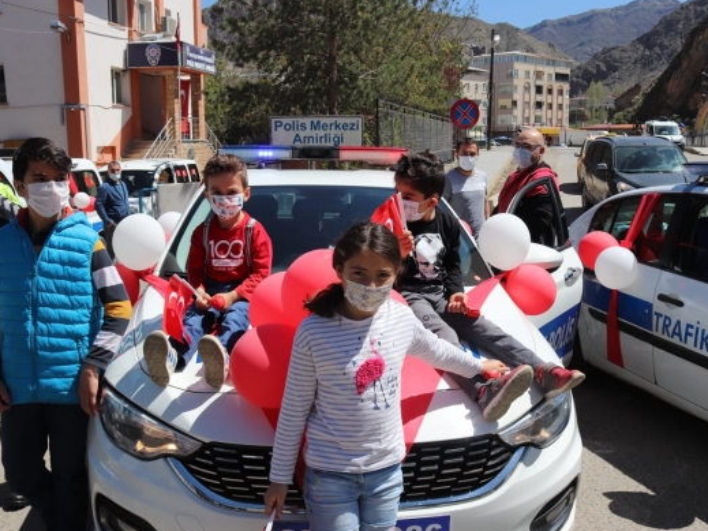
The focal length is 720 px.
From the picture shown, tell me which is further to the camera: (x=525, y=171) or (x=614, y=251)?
(x=525, y=171)

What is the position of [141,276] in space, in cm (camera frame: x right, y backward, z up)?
(-106, -363, -5)

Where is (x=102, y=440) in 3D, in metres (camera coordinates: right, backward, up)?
(-0.93, -2.69, -0.65)

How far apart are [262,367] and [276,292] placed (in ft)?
1.49

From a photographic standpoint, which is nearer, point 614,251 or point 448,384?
point 448,384

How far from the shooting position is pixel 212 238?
3.42 metres

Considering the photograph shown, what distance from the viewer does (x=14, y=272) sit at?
111 inches

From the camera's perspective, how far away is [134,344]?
3.07 meters

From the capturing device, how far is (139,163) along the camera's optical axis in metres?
14.0

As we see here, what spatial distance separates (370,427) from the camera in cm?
224

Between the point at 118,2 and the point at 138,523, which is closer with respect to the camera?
the point at 138,523

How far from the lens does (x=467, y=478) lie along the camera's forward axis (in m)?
2.51

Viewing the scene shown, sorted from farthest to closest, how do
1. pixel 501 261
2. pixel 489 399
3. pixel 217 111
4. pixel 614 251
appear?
pixel 217 111 > pixel 614 251 > pixel 501 261 > pixel 489 399

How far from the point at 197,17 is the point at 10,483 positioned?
3428 centimetres

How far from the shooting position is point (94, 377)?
2.77 meters

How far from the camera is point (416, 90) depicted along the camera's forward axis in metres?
30.5

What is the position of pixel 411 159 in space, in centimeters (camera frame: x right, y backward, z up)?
(26, -330, 49)

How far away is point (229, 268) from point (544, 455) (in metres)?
1.63

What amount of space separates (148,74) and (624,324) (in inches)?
1104

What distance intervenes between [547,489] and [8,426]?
6.86 ft

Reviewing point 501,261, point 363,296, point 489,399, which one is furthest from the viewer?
point 501,261

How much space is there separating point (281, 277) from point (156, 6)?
99.8 feet

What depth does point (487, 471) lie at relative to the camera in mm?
2547
